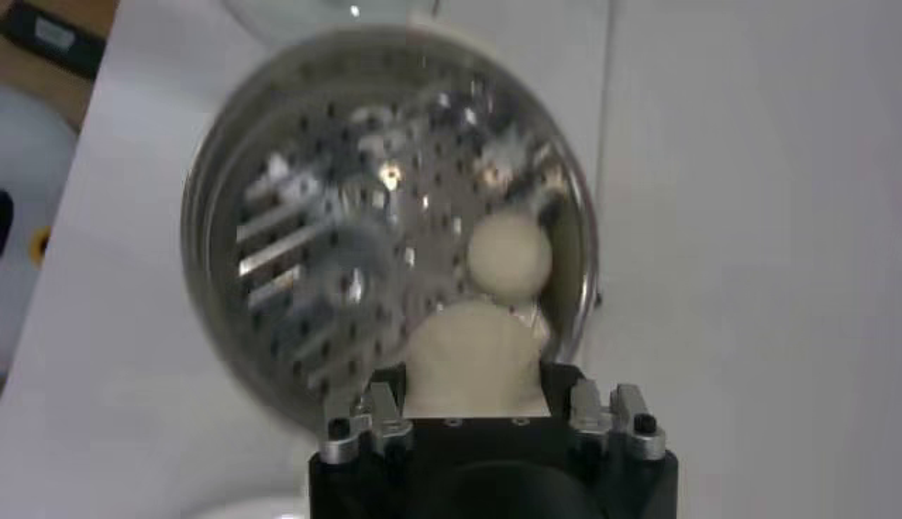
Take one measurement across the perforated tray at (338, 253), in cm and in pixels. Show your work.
True size ~ 29.7 cm
Edge pixels: (185, 269), (574, 157)
Apparent size = sqrt((574 - 185)**2 + (269 - 157)**2) = 405 px
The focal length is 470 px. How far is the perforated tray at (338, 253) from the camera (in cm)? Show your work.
Depth = focal length * true size / apparent size = 470 * 29.7 / 405 = 34.5 cm
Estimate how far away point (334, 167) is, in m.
0.373
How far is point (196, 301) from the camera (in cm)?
26.5
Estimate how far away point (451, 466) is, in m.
0.145
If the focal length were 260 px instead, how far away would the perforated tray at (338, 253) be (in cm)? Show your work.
Depth = focal length * true size / apparent size = 260 * 29.7 / 405 = 19.1 cm
